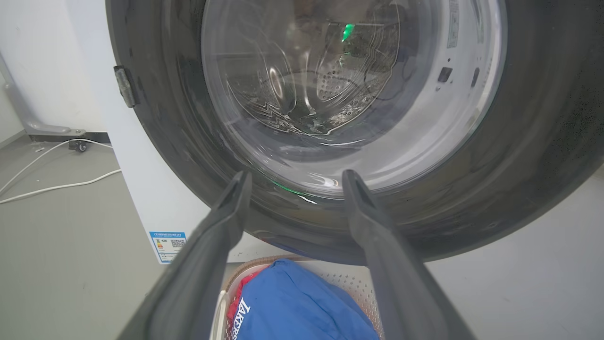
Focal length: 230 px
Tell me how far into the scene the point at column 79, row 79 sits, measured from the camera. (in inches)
31.8 in.

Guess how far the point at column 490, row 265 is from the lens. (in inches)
25.8 in.

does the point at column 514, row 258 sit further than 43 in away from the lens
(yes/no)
No.

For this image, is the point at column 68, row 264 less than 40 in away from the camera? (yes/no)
Yes.

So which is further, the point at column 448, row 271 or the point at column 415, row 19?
The point at column 448, row 271.

